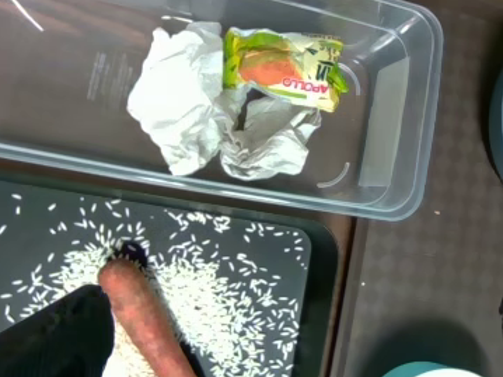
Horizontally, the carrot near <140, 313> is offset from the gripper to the left.
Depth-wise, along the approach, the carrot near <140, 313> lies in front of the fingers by 0.145 metres.
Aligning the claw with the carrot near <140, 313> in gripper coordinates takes 0.106 metres left and 0.154 metres down.
